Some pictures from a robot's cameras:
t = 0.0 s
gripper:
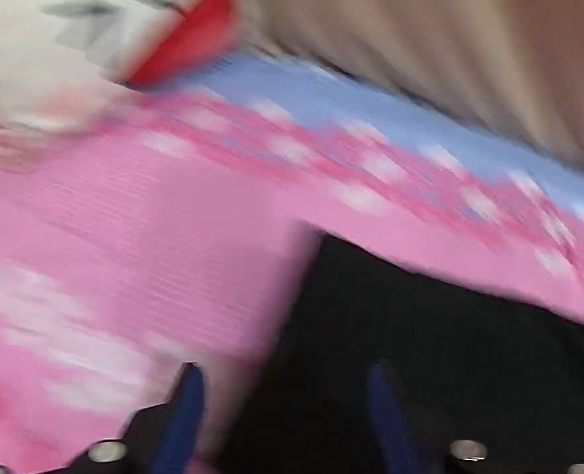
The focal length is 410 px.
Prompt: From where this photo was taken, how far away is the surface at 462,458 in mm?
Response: 70

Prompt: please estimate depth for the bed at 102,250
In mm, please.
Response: 289

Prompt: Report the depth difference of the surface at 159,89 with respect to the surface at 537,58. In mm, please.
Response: 126

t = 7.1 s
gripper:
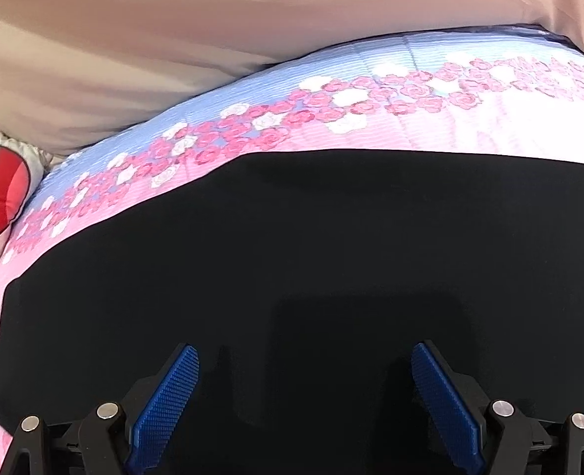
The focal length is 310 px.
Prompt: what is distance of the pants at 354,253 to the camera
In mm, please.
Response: 151

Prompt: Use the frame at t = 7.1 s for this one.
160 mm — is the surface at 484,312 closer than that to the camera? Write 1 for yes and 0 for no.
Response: 1

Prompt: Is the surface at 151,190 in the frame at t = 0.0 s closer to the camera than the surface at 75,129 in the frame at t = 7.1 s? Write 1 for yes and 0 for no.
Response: 1

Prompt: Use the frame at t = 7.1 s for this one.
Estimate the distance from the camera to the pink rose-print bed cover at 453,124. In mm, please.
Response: 222

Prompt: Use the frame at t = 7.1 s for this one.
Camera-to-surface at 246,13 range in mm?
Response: 292

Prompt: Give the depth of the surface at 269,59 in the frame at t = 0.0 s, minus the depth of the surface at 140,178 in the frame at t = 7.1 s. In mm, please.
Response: 204

